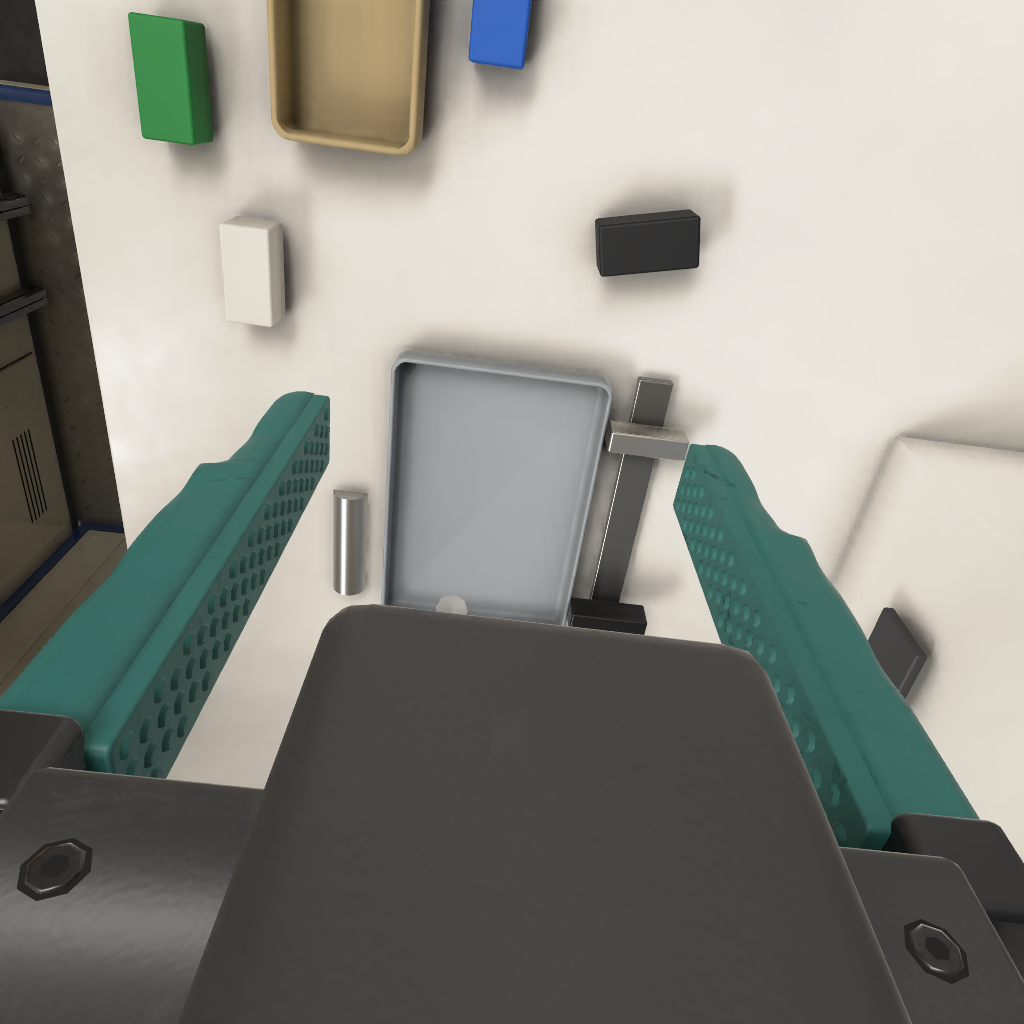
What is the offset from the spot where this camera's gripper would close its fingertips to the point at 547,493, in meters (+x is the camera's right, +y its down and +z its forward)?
(0.028, 0.000, 0.385)

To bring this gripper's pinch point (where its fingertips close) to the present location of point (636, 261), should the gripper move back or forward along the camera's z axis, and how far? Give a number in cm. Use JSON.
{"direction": "forward", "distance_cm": 27.2}

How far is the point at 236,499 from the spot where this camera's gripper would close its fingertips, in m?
0.067

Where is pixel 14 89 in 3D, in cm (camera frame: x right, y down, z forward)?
(-72.6, -61.6, 106.5)

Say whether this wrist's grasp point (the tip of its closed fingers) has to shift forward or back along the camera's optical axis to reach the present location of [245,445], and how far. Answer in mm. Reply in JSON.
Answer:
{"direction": "back", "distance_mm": 32}

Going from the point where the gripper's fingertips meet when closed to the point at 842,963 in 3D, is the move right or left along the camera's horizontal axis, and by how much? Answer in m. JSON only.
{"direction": "right", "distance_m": 0.016}

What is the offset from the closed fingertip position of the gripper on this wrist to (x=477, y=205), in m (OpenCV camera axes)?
(-0.021, -0.177, 0.286)

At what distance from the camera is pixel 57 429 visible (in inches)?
52.32

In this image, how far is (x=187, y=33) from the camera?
389 millimetres

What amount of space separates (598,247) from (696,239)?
58mm

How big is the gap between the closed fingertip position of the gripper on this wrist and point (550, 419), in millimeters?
359

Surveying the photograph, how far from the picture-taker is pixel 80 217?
1.519 ft

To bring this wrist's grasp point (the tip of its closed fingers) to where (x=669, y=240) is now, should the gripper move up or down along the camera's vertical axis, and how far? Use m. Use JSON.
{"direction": "up", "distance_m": 0.148}

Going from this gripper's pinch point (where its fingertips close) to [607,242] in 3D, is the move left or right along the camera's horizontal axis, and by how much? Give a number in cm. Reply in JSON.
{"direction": "right", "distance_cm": 5.8}

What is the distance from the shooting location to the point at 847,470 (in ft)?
1.776

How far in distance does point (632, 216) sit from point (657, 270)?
38 mm

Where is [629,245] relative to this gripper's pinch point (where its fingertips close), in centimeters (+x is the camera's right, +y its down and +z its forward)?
(7.1, -14.5, 26.8)

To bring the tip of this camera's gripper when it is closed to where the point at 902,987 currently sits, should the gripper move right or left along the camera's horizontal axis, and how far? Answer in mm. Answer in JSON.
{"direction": "right", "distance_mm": 30}

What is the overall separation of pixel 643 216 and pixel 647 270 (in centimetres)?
3.3

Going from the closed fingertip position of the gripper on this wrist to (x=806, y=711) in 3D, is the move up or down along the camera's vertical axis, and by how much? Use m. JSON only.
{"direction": "down", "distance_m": 0.040}
